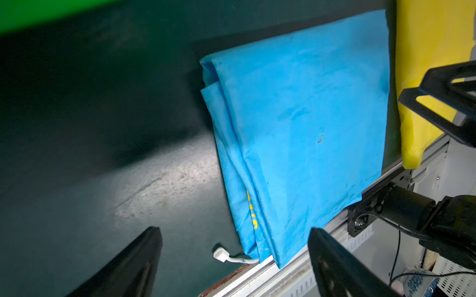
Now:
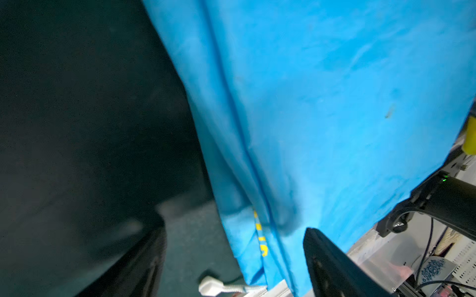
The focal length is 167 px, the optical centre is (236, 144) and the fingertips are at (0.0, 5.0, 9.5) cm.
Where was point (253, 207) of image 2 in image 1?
[247, 194]
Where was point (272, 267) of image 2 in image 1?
[261, 239]
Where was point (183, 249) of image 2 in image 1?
[205, 224]
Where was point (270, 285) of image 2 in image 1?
[261, 258]
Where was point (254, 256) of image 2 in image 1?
[249, 230]
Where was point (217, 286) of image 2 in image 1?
[225, 253]
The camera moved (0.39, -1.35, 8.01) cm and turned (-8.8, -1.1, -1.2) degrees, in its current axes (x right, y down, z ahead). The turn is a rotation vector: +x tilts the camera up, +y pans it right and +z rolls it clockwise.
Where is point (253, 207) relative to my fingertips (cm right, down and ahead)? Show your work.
In image 1: (247, 194)
Lens distortion: small
Corrected for the turn = (247, 194) rotated by (8.8, 1.1, 1.2) degrees = (249, 167)
Parallax in y = 167 − 207 = -40 px
Pixels from centre = 167 − 144 = 23 px
Depth = (focal length × move down − pixels from centre × move ahead) ÷ parallax = (167 × (-1.35) − 23 × 8.01) ÷ (-40) = (-225.45 − 184.23) ÷ (-40) = -409.68 ÷ (-40) = 10.2 cm
Right of the camera ≈ 1.1 cm
Down from the camera ≈ 3.6 cm
Offset = (right, down, depth) − fingertips = (1.1, 3.6, 10.2) − (0.0, 5.0, 9.5) = (1.1, -1.4, 0.7) cm
Between the fingers? maybe
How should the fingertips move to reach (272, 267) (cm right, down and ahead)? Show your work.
In image 1: (261, 239)
Lens distortion: small
Corrected for the turn = (261, 239) rotated by (8.8, 1.1, 1.2) degrees = (261, 208)
Parallax in y = 208 − 267 = -59 px
Pixels from centre = 208 − 144 = 64 px
Depth = (focal length × move down − pixels from centre × move ahead) ÷ parallax = (167 × (-1.35) − 64 × 8.01) ÷ (-59) = (-225.45 − 512.64) ÷ (-59) = -738.09 ÷ (-59) = 12.5 cm
Right of the camera ≈ 2.7 cm
Down from the camera ≈ 8.7 cm
Offset = (right, down, depth) − fingertips = (2.7, 8.7, 12.5) − (0.0, 5.0, 9.5) = (2.7, 3.7, 3.0) cm
Between the fingers? no
